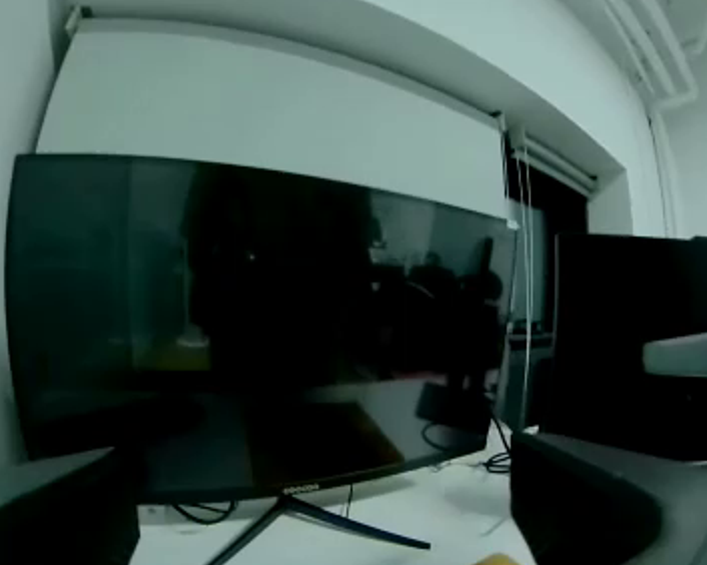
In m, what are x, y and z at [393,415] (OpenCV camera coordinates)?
(0.051, 0.163, 0.351)

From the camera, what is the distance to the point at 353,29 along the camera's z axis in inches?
25.02

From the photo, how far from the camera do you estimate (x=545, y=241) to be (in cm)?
143.6

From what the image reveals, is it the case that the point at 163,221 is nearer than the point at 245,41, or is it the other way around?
the point at 163,221

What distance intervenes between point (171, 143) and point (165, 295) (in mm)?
448

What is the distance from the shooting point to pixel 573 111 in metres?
0.950

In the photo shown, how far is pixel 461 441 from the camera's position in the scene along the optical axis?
0.410m

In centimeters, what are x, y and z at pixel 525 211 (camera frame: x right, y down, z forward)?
(76.3, -32.0, 125.8)

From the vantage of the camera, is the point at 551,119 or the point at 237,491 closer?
the point at 237,491

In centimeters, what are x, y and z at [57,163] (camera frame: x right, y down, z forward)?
(-25.9, -11.3, 18.9)

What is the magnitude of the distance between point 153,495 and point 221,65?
2.596 ft

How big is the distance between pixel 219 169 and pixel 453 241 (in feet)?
0.913

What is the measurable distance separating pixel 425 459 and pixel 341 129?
2.279ft

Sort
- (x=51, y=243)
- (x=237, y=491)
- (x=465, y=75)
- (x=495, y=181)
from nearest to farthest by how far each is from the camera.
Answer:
(x=51, y=243)
(x=237, y=491)
(x=465, y=75)
(x=495, y=181)

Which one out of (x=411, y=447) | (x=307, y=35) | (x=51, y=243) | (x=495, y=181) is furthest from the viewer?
(x=495, y=181)

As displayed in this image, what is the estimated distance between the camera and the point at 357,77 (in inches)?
27.97

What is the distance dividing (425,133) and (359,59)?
27.0 centimetres

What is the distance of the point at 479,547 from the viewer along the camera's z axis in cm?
31.4

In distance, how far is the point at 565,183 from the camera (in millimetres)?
1232

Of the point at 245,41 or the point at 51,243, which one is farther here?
the point at 245,41

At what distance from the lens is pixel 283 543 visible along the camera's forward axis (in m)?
0.309

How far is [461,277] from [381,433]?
22.0 cm

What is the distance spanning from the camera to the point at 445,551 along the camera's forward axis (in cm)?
31.1
